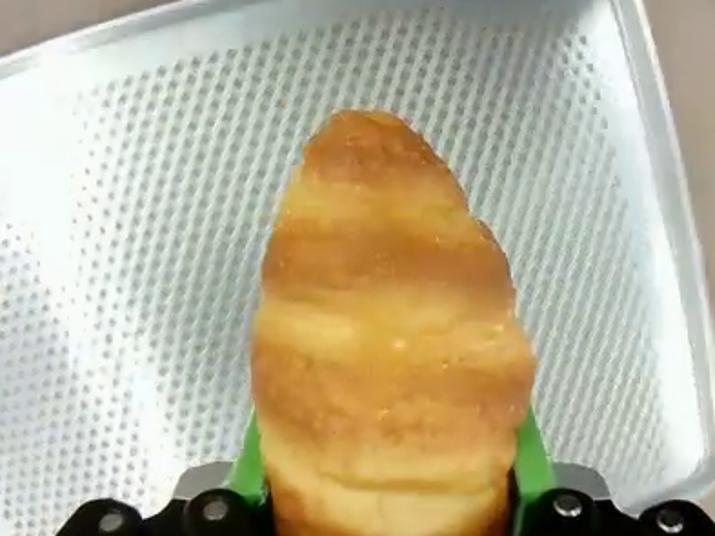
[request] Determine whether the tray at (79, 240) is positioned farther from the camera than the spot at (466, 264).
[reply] yes
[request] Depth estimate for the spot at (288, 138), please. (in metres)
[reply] It's about 0.286 m away.
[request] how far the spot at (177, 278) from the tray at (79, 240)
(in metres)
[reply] Looks like 0.050 m.
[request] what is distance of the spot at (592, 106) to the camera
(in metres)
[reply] 0.294 m.
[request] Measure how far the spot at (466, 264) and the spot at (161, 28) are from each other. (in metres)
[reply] Around 0.225 m, point to point.
